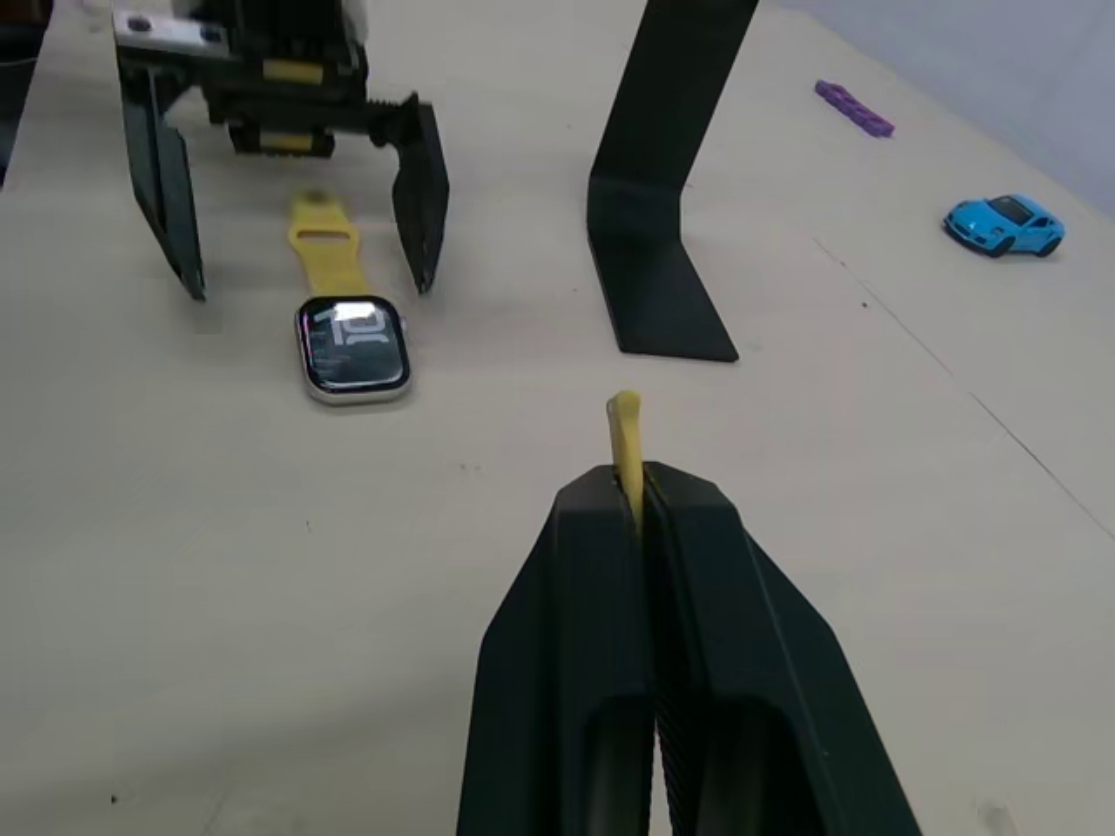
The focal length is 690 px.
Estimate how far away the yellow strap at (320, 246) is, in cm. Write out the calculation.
Real size ≈ 2.5 cm
Edges: (297, 251), (358, 239)
Size in pixels = √((358 - 297)² + (251 - 239)²) = 62 px
Depth = focal length × real size / size in pixels = 690 × 2.5 / 62 = 27.8 cm
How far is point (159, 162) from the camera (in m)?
0.209
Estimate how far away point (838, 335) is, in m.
0.334
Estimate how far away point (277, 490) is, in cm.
19.4
